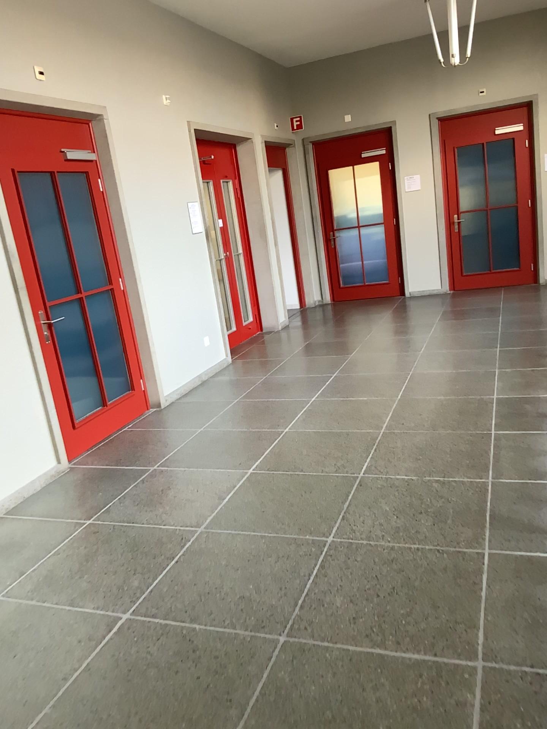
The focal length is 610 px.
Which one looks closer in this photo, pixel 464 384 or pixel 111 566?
pixel 111 566

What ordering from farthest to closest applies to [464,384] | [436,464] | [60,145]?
[464,384] > [60,145] > [436,464]

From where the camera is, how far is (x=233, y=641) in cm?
226

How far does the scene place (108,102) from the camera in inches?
185

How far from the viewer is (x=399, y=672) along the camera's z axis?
79.1 inches

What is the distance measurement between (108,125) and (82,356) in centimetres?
181

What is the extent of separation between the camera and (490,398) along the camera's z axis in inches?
173

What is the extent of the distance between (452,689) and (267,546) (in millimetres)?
1124

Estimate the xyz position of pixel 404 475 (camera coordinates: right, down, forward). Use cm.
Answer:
(72, 63, 339)

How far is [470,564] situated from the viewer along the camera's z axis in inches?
99.5

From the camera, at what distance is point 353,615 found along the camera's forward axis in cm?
230

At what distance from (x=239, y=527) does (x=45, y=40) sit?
138 inches

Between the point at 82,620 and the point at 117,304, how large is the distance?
2.94 meters

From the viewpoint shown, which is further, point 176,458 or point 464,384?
point 464,384

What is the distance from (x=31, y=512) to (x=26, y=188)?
207 centimetres

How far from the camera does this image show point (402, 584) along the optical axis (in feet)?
8.05

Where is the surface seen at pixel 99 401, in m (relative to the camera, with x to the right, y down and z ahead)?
(-1.37, 0.31, 4.77)

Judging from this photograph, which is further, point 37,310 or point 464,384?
point 464,384

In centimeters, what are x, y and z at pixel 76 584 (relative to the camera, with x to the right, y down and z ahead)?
(-90, 101, 276)

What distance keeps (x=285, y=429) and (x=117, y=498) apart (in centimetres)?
129

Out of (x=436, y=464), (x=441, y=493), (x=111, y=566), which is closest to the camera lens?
(x=111, y=566)

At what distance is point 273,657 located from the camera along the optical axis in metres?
2.14

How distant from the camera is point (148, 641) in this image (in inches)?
91.2
